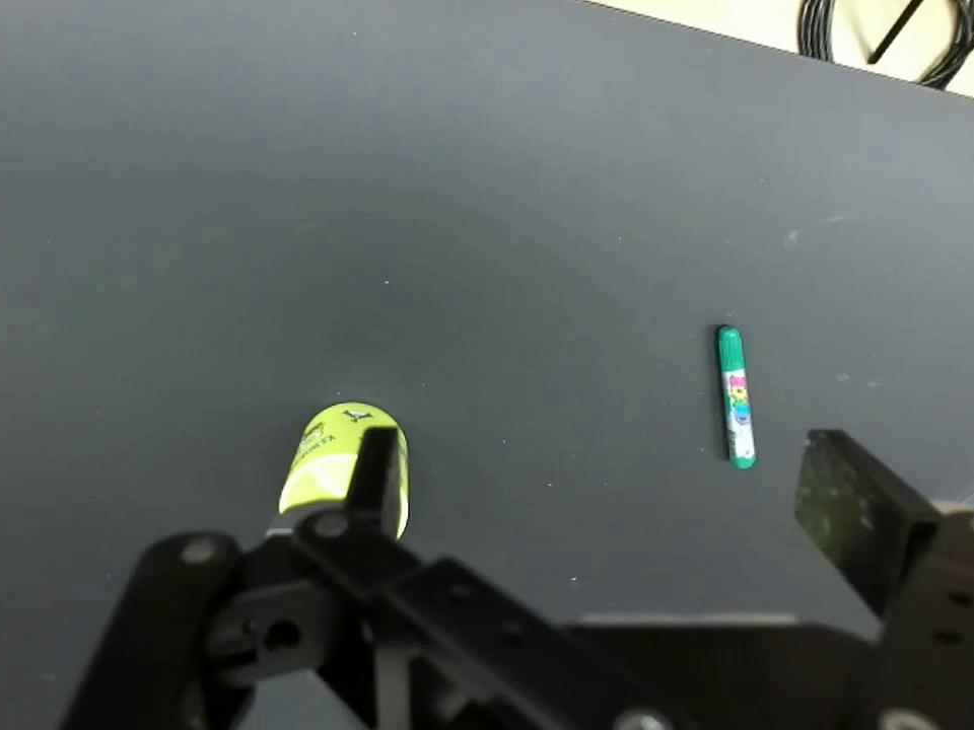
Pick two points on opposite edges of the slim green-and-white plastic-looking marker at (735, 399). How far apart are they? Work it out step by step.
Physical span ≈ 12.0 cm
Endpoints: (727, 326), (743, 469)
Span in pixels = √((743 - 727)² + (469 - 326)²) = 144 px
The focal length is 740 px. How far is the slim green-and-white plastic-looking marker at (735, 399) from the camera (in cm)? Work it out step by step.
Depth = focal length × physical span / span in pixels = 740 × 12.0 / 144 = 61.7 cm
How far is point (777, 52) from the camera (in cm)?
51.8
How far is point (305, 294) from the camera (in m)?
0.55
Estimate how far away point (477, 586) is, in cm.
9.4
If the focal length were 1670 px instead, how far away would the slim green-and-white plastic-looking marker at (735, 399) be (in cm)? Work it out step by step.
Depth = focal length × physical span / span in pixels = 1670 × 12.0 / 144 = 139.2 cm
